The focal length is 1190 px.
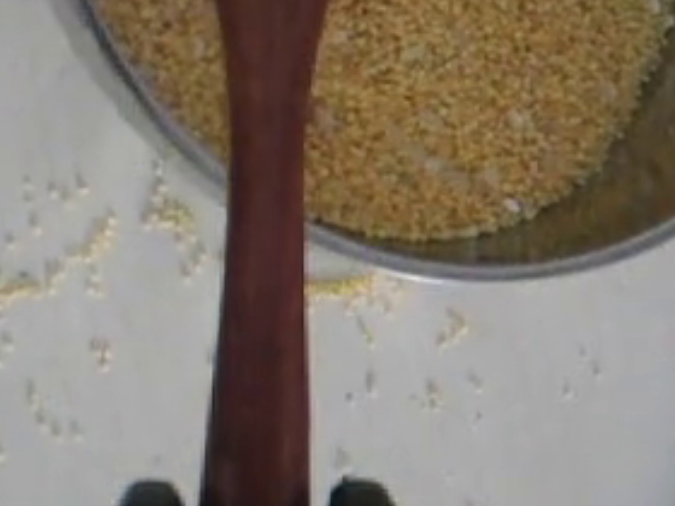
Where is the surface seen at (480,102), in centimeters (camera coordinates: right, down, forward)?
(2.3, -2.5, 19.5)

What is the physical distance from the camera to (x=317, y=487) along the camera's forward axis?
0.24 meters

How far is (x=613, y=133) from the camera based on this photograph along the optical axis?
209 millimetres

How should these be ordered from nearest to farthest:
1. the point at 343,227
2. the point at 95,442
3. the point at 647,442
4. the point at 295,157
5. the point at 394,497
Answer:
the point at 295,157, the point at 343,227, the point at 95,442, the point at 394,497, the point at 647,442

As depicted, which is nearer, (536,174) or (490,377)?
(536,174)

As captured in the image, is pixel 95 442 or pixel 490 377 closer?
pixel 95 442

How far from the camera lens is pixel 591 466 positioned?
0.26m

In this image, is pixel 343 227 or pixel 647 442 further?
pixel 647 442

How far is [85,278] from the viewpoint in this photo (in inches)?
8.54

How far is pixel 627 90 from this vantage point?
0.21 m

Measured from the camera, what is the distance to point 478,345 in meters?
0.25

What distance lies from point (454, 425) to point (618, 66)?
82 millimetres

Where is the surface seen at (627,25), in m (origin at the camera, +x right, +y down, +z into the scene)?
(0.050, -0.039, 0.209)

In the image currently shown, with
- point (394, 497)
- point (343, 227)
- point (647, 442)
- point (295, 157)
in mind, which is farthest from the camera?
point (647, 442)

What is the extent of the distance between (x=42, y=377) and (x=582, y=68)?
110 mm

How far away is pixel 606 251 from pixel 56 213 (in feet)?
0.32

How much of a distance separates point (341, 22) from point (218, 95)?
0.093 ft

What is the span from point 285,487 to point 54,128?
0.13m

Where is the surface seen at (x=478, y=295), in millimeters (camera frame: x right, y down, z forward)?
(29, 9, 247)

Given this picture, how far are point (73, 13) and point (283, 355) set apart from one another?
0.07 metres

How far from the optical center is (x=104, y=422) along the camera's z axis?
0.22 meters

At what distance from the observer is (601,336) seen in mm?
258

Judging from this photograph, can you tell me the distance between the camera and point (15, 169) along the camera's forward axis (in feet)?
0.69
